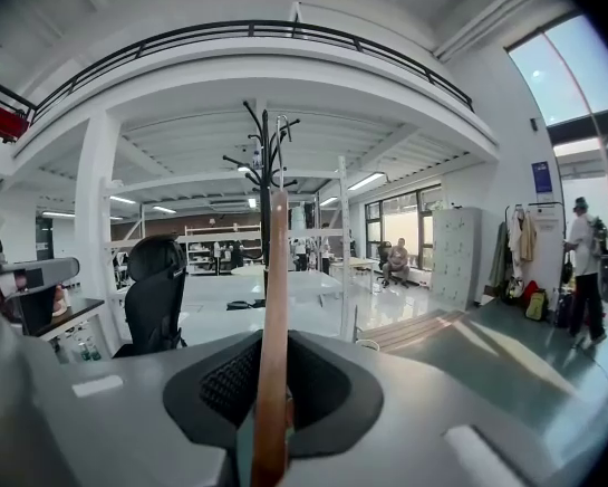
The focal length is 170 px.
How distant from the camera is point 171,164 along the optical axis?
236.9cm

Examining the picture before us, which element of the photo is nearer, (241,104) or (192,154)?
(241,104)

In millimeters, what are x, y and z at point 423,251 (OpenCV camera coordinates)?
(3208, 202, 4109)

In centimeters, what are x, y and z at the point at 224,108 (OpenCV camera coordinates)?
(-82.7, -149.8, 145.3)

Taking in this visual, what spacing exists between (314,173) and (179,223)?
476.3 centimetres

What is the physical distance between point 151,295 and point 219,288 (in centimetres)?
80.4

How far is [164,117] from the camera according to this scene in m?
1.277

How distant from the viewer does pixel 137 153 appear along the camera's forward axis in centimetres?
162.9

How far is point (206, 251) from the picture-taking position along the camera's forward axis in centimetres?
441.6

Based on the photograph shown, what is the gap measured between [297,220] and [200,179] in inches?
28.50

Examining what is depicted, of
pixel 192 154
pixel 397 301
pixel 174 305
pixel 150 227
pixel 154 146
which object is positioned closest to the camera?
pixel 174 305

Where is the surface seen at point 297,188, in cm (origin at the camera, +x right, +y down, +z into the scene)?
(-5.7, -51.9, 154.5)

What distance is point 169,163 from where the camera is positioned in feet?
7.578

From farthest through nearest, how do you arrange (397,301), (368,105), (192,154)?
(397,301) > (192,154) > (368,105)

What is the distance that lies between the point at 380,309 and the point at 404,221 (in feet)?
8.979

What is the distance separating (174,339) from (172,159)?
295.2 cm

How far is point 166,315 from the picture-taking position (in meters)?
0.600

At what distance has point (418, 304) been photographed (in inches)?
116.02

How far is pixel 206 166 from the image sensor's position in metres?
2.760

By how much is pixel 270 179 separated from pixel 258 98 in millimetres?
1186

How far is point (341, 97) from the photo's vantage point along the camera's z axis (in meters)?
1.219

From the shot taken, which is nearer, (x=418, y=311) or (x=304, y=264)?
(x=418, y=311)
